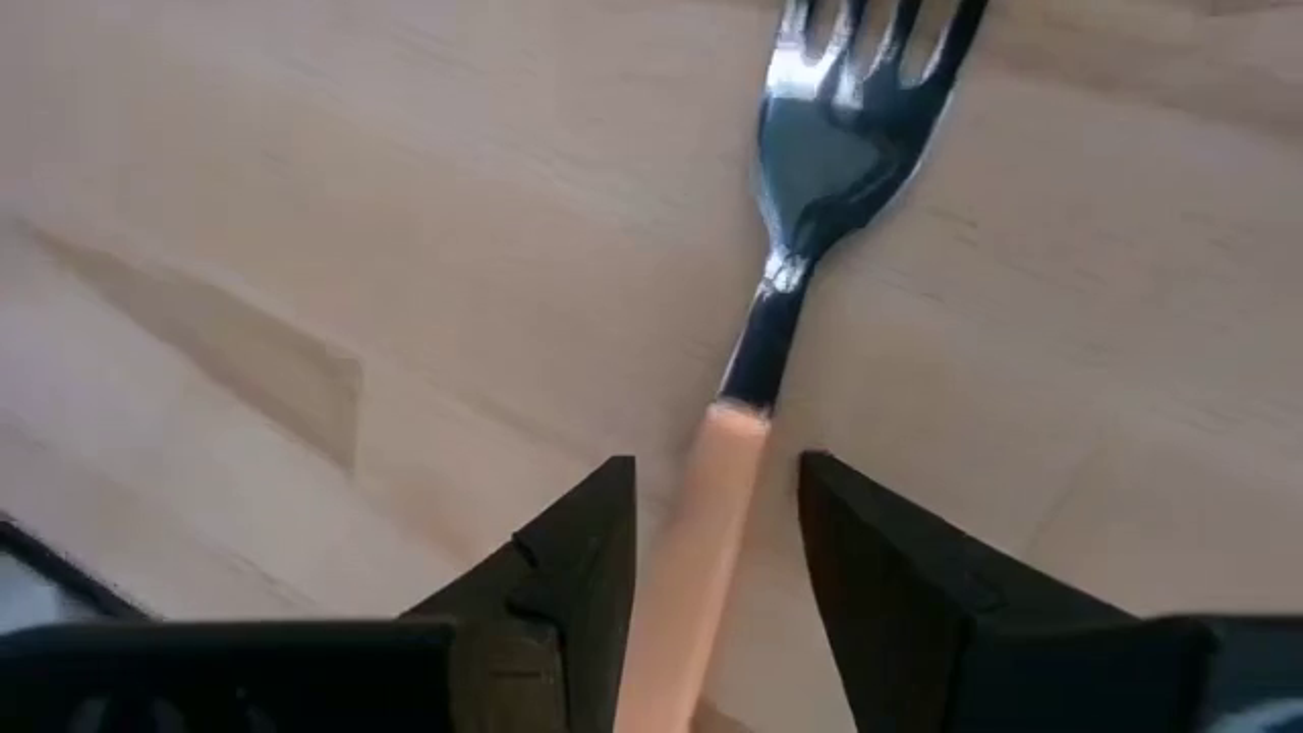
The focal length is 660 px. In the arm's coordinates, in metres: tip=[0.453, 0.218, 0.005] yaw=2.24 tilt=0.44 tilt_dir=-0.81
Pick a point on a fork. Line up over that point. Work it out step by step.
Fork: pixel (764, 324)
Going straight down, the gripper lands at: (735, 470)
Offset right in the picture ≈ 0.003 m
Offset up in the picture ≈ 0.026 m
Picture right, in the arm's axes = (cos(yaw), sin(yaw)) = (cos(2.24), sin(2.24)) = (-0.620, 0.784)
Picture up, in the arm's axes = (-sin(yaw), cos(yaw)) = (-0.784, -0.620)
Move = offset right · picture right + offset up · picture up = 0.003 · (-0.620, 0.784) + 0.026 · (-0.784, -0.620) = (-0.022, -0.014) m
New position = tip + move = (0.453, 0.218) + (-0.022, -0.014) = (0.431, 0.204) m
Distance to move = √((-0.022)² + (-0.014)²) = 0.026 m
Lined up to begin with (within 0.02 m)? 0.026 ≥ 0.02, so no
